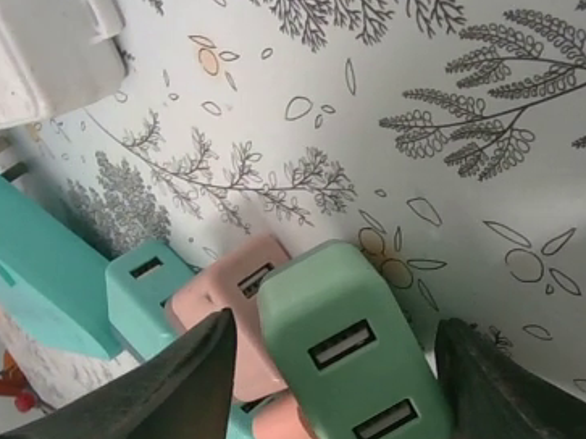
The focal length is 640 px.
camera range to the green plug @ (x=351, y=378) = 0.131 metres.
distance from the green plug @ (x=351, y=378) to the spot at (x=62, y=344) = 0.247 metres.
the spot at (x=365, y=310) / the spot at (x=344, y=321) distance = 0.005 metres.
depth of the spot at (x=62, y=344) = 0.337 metres.
